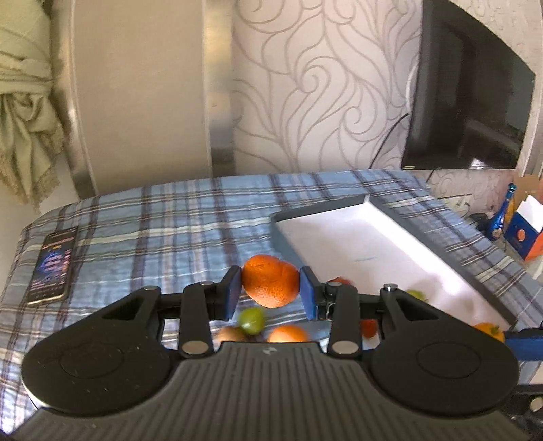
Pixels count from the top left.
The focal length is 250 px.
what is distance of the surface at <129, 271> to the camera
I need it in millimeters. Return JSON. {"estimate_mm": 284}
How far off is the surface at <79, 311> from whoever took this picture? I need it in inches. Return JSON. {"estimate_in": 8.6}
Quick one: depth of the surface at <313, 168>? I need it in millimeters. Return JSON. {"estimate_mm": 657}
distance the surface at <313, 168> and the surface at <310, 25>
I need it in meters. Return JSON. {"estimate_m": 0.367}
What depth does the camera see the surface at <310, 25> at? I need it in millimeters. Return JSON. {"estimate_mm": 451}
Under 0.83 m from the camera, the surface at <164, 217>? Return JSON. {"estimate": true}
